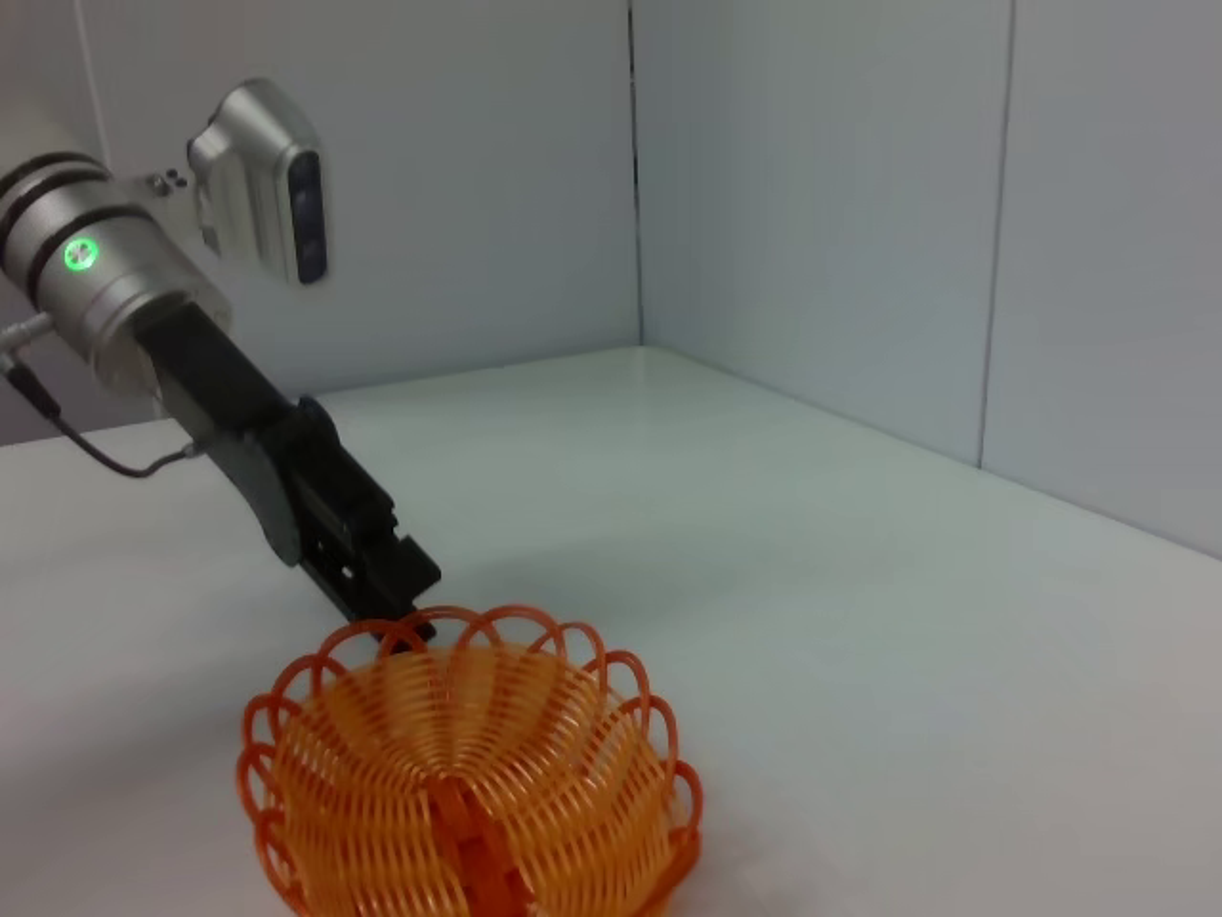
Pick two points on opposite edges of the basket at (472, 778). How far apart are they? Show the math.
Actual size: about 12.6 cm
Edge pixels: (239, 762), (680, 762)
Size in pixels = 680 - 239 = 441 px
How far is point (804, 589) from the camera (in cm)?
52.1
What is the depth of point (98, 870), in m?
0.356
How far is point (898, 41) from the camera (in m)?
0.656
